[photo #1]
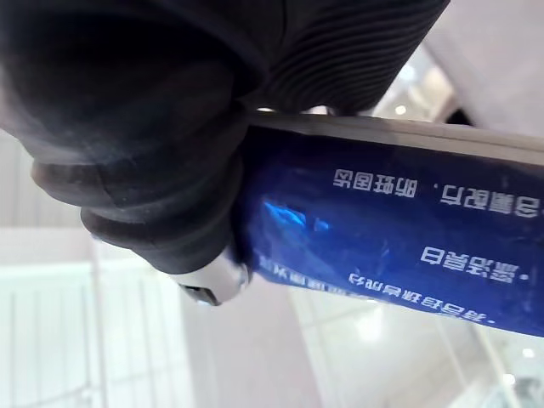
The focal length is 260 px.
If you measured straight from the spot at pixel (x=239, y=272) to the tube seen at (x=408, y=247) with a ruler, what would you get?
5.7 cm
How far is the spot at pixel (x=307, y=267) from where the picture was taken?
8.6 cm
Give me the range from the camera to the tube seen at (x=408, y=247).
7.7 cm
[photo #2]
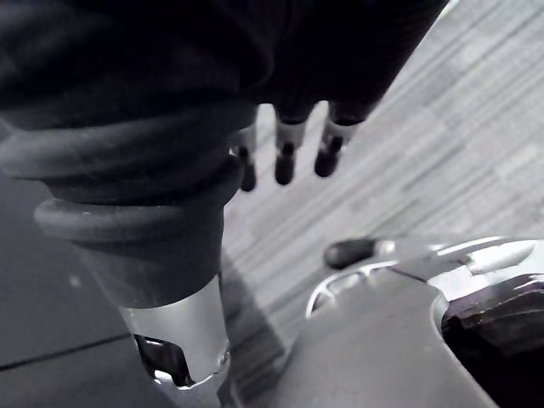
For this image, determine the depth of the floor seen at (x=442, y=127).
50.3 cm
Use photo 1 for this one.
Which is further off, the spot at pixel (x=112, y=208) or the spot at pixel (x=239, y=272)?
the spot at pixel (x=239, y=272)
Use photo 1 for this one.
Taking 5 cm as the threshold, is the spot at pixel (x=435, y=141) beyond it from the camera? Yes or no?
yes
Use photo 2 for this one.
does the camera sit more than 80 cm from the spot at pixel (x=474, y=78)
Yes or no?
no
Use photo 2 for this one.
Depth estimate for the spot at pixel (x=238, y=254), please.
62.3 cm
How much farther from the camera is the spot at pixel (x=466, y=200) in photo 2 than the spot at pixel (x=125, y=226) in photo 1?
40.9 cm
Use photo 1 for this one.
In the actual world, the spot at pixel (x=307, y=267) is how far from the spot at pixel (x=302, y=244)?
0.8 cm
